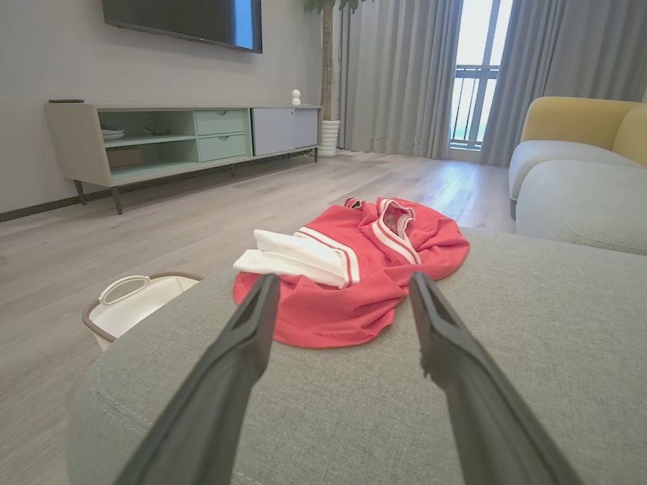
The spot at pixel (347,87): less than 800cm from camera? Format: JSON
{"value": true}
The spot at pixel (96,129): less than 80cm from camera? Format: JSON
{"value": false}
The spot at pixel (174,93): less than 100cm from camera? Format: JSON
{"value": false}
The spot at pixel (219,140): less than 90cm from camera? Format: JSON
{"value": false}
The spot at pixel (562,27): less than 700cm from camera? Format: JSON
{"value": true}
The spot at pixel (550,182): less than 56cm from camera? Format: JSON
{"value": false}
